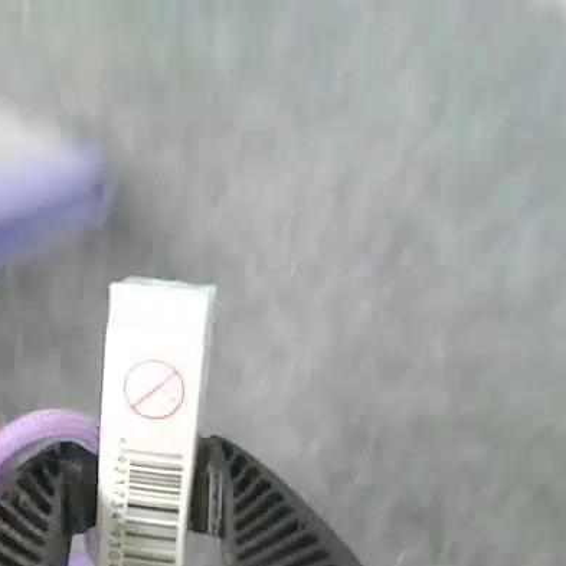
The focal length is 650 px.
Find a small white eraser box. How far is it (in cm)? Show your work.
Location: (151, 434)
Opposite edges: (100, 451), (193, 461)
Apparent size = √((193 - 100)² + (461 - 451)²) = 94 px
Actual size ≈ 1.7 cm
Distance = focal length · actual size / apparent size = 650 · 1.7 / 94 = 11.8 cm
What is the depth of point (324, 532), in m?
0.099
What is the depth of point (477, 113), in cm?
34.5
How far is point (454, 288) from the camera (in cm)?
30.9
